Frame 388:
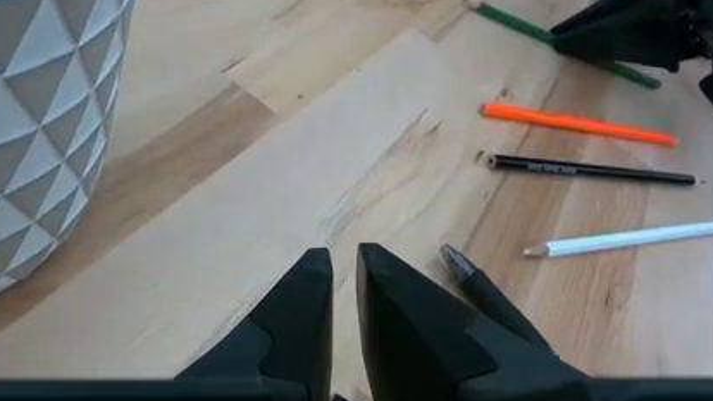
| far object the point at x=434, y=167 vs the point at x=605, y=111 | the point at x=605, y=111 |
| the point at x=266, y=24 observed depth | 298 millimeters |
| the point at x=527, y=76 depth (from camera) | 389 millimeters |
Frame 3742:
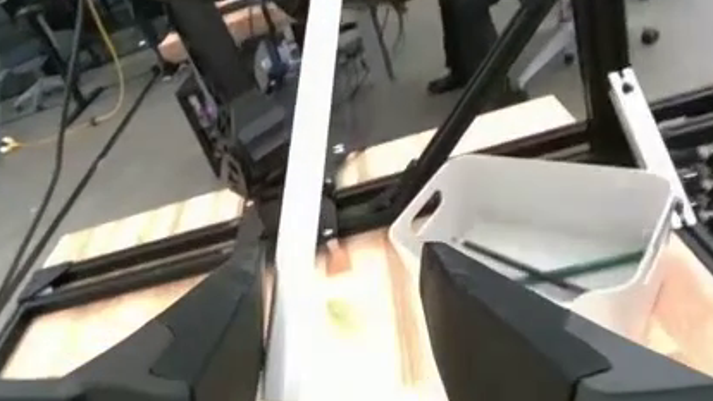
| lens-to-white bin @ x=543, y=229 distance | 552 millimeters |
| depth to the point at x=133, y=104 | 4413 millimeters |
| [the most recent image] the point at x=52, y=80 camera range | 4751 millimeters |
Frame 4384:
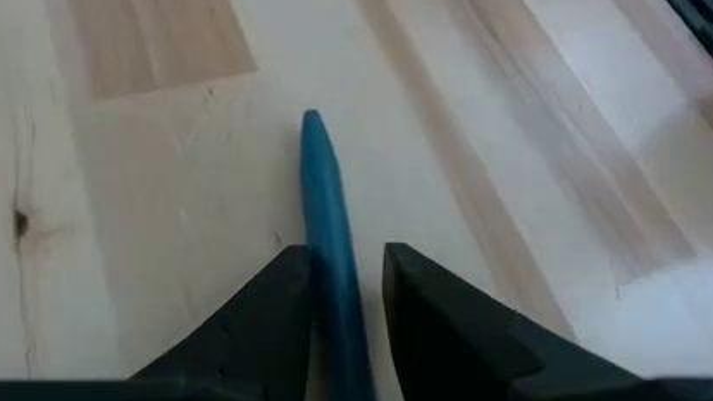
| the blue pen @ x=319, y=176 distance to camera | 107 millimeters |
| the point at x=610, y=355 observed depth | 117 millimeters |
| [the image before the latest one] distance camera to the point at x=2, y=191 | 3747 millimeters |
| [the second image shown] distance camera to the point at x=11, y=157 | 4329 millimeters |
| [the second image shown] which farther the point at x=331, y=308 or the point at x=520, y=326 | the point at x=331, y=308 |
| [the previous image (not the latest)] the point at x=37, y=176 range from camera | 3759 millimeters |
